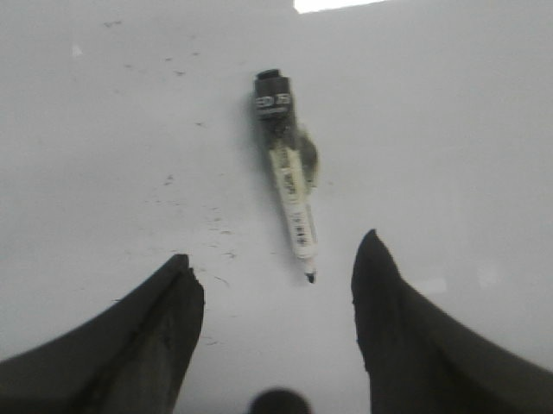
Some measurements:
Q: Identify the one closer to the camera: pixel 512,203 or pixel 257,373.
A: That's pixel 512,203.
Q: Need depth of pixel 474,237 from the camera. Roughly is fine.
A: Roughly 29 cm.
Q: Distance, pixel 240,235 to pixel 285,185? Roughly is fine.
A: I get 6 cm.
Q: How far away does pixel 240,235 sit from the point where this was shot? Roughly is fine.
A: Its depth is about 28 cm.
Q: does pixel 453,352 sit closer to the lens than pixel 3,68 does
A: yes
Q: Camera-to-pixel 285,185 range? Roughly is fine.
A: Approximately 24 cm.
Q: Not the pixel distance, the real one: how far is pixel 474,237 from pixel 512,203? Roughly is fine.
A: It's about 3 cm.
